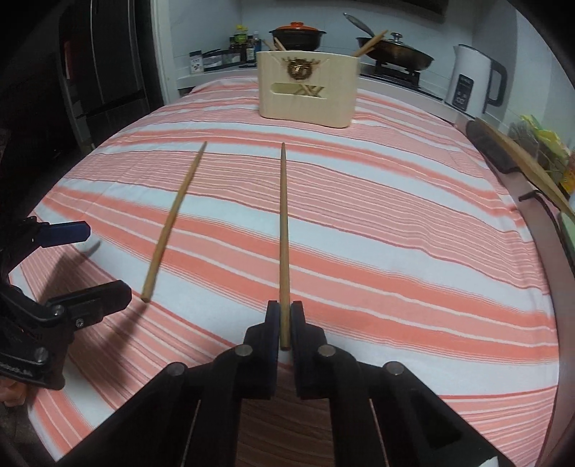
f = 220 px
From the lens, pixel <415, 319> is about 0.121 m away.
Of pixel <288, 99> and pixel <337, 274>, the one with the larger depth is pixel <288, 99>.
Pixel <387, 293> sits 0.134 m from the camera.
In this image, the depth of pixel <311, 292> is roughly 0.136 m.
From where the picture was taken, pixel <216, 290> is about 0.136 m away.
